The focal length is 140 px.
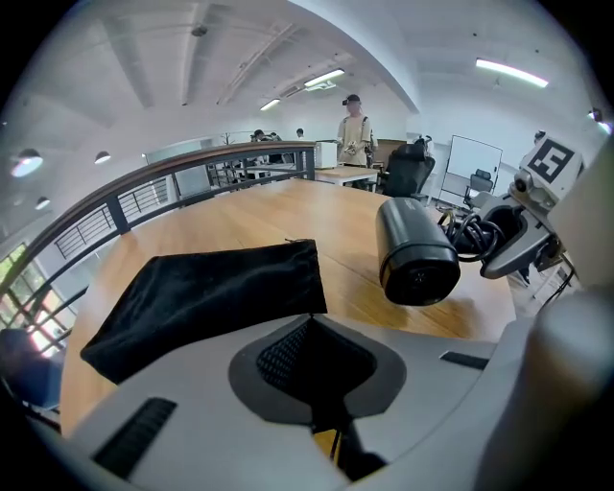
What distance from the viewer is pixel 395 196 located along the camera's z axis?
145.2 centimetres

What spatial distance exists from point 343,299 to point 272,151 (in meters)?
0.958

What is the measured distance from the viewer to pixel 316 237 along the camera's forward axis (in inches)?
11.33

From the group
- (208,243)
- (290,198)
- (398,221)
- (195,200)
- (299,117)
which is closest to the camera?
(398,221)

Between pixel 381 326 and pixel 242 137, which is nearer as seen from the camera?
pixel 381 326

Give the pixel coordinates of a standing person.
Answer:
(358, 130)

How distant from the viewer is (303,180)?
805 millimetres

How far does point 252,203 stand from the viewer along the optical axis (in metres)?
0.483

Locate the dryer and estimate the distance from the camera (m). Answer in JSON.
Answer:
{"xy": [415, 254], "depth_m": 0.091}

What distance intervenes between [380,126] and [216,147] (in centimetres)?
449.3

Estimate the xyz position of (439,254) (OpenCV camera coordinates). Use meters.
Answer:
(0.098, 0.007, 0.086)

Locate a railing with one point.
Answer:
(145, 187)

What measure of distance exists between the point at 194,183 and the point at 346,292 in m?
7.253

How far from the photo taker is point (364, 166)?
1.732 m

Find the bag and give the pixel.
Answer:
(201,292)

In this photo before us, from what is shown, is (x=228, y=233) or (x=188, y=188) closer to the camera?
(x=228, y=233)

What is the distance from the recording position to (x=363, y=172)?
135.8 centimetres

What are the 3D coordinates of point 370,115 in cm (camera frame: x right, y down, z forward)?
(177.3, -367.7, 311.5)

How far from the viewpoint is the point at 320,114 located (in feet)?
12.775

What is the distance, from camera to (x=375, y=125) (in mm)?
3181

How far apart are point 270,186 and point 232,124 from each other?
20.630 ft
